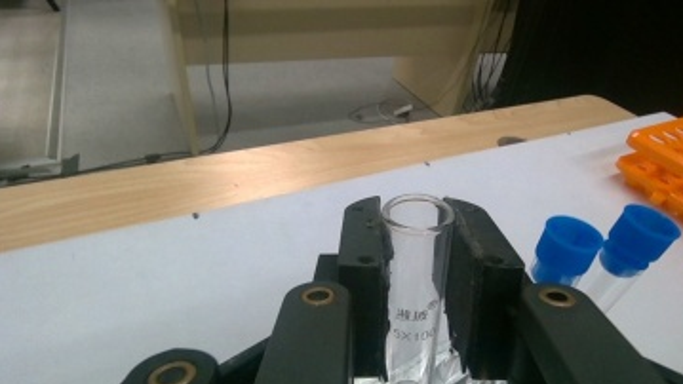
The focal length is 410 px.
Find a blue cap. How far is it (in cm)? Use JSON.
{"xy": [645, 232], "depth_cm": 12.0}
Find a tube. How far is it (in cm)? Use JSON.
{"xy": [417, 215], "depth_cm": 10.5}
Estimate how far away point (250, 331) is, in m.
0.22
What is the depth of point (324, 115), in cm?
189.7
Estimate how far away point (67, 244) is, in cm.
25.1
